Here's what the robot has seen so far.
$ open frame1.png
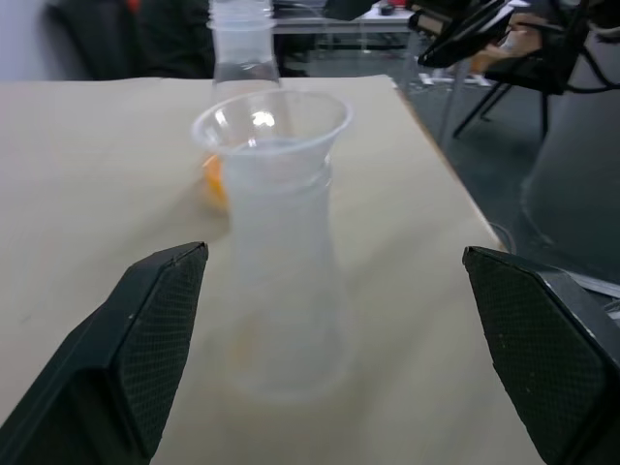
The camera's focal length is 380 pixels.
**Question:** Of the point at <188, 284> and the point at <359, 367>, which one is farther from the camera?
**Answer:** The point at <359, 367>

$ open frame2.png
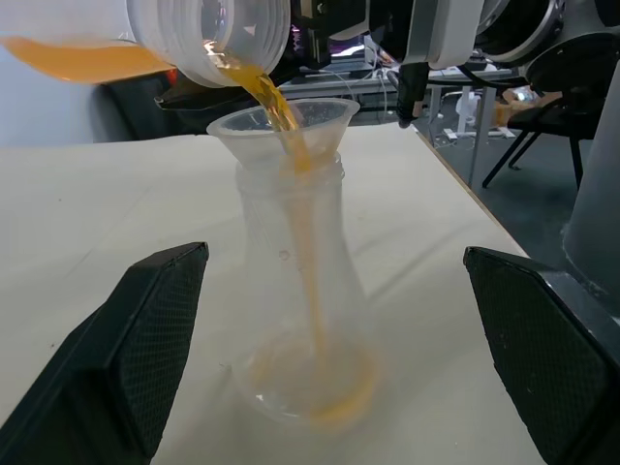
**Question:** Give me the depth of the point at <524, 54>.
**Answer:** Approx. 26.7 cm

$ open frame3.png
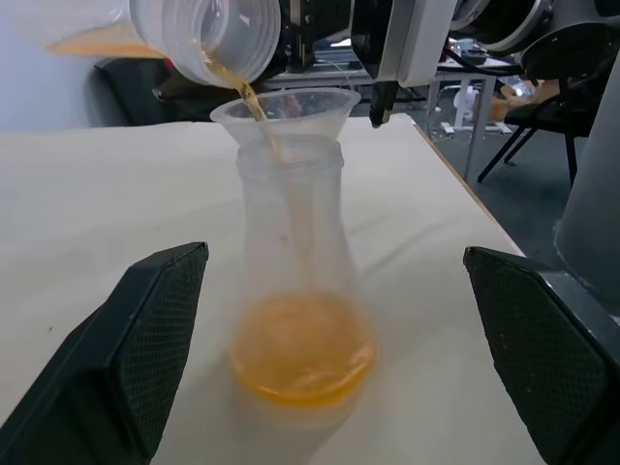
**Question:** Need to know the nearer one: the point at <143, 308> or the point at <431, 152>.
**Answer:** The point at <143, 308>

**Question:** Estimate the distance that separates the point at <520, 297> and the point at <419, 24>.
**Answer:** Approx. 10.5 cm

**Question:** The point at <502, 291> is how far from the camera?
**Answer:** Approx. 8.4 cm

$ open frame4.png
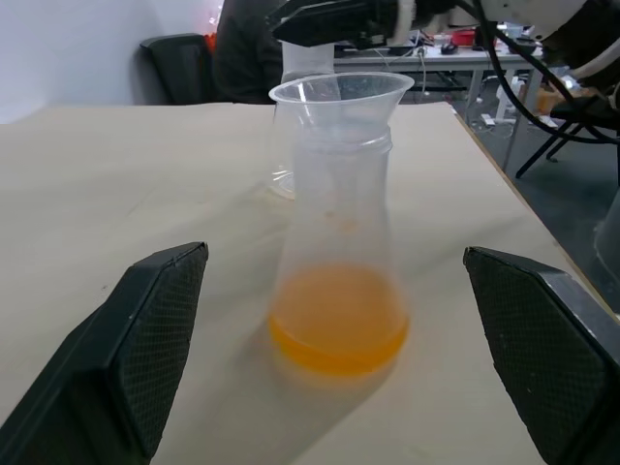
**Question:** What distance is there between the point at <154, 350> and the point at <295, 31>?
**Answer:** Approx. 22.0 cm

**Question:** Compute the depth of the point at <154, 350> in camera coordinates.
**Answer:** Approx. 6.8 cm

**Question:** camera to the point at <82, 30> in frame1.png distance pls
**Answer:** Approx. 89.9 cm

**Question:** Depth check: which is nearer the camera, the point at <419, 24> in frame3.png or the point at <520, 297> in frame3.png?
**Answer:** The point at <520, 297> in frame3.png

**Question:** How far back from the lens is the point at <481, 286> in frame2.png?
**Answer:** Approx. 9.4 cm

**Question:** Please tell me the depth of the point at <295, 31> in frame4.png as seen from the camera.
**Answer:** Approx. 23.2 cm

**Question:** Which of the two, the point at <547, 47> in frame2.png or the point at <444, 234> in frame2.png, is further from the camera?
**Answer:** The point at <444, 234> in frame2.png

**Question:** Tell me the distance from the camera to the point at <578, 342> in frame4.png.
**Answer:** Approx. 6.2 cm

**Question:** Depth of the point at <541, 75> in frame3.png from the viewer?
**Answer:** Approx. 29.3 cm

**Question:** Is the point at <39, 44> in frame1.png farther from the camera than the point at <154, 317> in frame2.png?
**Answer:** Yes

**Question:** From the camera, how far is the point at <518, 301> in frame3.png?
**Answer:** Approx. 7.7 cm

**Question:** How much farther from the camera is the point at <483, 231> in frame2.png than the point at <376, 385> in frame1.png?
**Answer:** 13.6 cm

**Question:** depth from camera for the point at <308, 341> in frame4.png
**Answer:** Approx. 20.9 cm

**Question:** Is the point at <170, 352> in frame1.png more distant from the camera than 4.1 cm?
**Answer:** Yes

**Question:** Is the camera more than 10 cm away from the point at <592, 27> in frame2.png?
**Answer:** Yes

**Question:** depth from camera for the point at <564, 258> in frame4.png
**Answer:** Approx. 28.8 cm

